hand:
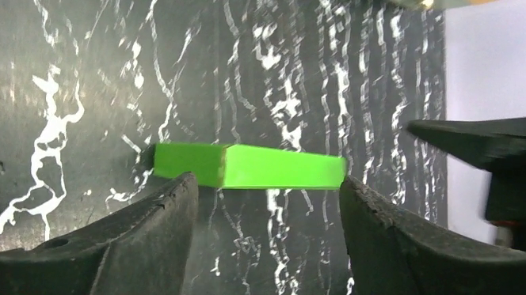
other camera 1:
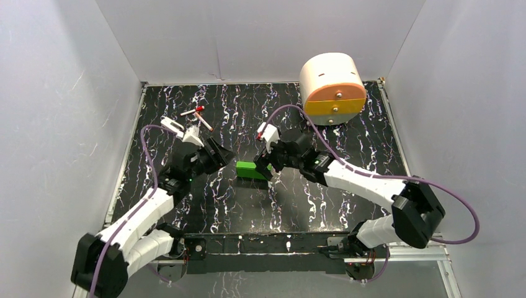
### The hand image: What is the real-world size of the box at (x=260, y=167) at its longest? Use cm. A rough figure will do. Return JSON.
{"value_cm": 15}

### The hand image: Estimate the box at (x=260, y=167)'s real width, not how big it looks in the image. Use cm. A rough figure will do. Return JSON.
{"value_cm": 3}

